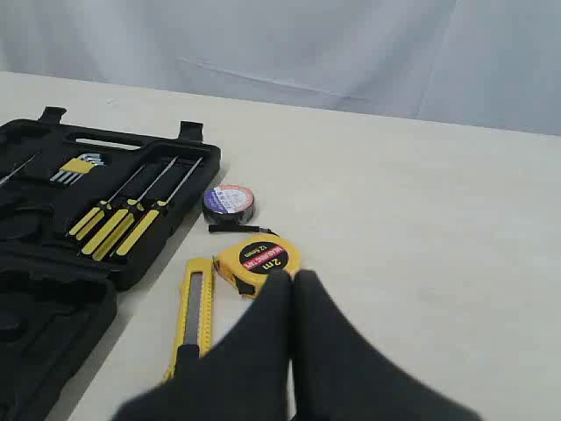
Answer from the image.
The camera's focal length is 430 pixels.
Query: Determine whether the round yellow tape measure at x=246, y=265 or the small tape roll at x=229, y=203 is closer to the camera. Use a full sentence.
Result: Between the round yellow tape measure at x=246, y=265 and the small tape roll at x=229, y=203, the lens is nearest to the round yellow tape measure.
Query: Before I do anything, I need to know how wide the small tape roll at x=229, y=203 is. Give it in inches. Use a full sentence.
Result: For the small tape roll at x=229, y=203, the width is 2.0 inches.
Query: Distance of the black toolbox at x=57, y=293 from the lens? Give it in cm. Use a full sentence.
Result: The black toolbox at x=57, y=293 sits 32.4 centimeters from the camera.
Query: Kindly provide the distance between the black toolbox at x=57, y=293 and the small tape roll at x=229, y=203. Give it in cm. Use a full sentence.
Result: A straight line from the black toolbox at x=57, y=293 to the small tape roll at x=229, y=203 would be 16.6 centimeters long.
